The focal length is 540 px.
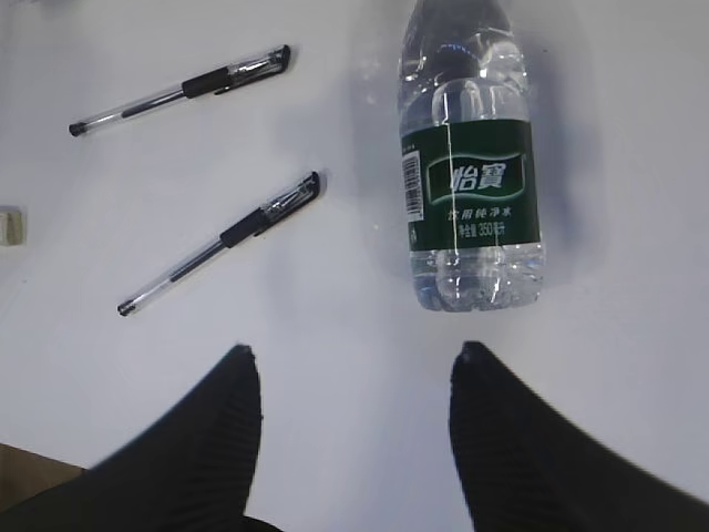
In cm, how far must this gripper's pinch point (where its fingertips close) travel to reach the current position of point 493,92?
15.2

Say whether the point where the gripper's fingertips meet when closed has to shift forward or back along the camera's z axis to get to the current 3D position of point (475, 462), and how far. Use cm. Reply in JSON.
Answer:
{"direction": "back", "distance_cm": 2.1}

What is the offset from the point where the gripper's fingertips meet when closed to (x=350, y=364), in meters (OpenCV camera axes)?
(-0.002, 0.041, 0.183)

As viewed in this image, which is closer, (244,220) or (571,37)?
(571,37)

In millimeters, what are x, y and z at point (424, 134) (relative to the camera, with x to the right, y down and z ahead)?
(30, -48, 236)

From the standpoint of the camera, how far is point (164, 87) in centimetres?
33.0

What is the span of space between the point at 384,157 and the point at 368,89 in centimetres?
3.9

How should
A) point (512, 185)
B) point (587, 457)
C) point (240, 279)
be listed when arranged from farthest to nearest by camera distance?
1. point (240, 279)
2. point (512, 185)
3. point (587, 457)

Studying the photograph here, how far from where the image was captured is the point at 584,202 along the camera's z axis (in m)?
0.270

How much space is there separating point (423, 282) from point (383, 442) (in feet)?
0.361

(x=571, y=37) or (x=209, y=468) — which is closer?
(x=209, y=468)

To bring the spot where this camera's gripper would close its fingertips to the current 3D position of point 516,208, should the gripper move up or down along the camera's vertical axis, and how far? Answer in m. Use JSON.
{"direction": "up", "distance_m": 0.041}

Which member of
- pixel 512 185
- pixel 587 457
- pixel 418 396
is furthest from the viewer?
pixel 418 396

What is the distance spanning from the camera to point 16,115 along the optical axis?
0.360 meters

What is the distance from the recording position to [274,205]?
307 millimetres

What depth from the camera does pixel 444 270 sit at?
9.22 inches

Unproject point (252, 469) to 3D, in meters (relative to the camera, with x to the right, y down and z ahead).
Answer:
(-0.021, 0.045, 0.109)

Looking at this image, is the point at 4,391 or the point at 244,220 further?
the point at 4,391

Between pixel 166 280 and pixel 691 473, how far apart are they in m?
0.298

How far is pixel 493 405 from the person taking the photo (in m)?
0.090

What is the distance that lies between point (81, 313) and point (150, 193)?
0.302 ft

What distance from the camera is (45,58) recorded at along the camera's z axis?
0.352 metres

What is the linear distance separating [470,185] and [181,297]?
195 mm

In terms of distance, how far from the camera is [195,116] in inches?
12.79

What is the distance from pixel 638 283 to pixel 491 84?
0.399ft

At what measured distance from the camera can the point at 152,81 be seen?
33.2 centimetres

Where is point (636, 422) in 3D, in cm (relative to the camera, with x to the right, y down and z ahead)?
(13.6, 8.6, 26.6)
